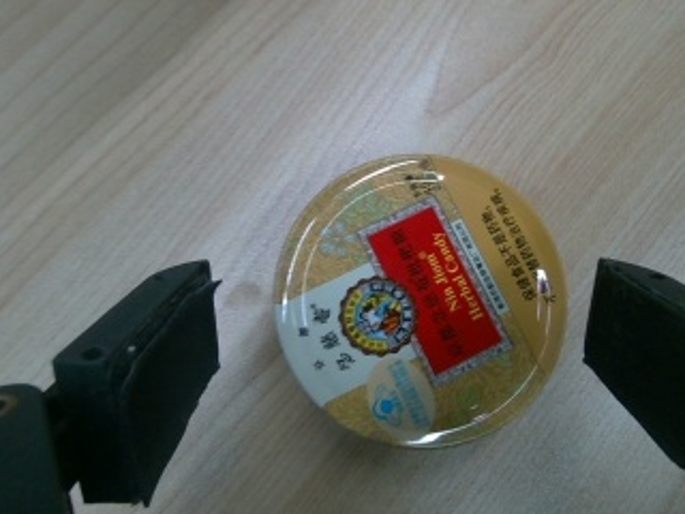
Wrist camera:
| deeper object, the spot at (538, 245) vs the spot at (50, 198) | spot at (50, 198) |
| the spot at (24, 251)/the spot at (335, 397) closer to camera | spot at (335, 397) |
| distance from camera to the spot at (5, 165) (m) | 0.140 |
